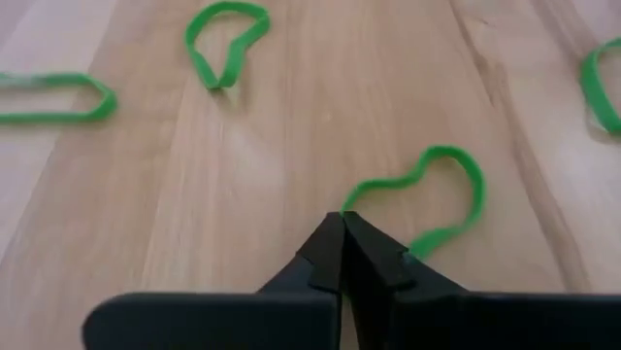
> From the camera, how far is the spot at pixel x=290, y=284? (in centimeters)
6.1
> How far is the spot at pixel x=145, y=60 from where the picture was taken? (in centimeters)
15.2
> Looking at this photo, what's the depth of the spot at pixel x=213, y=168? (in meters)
0.122
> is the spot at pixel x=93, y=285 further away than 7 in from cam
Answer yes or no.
No
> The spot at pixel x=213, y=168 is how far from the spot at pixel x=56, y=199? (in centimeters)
5.8
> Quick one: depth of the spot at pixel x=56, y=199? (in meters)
0.115
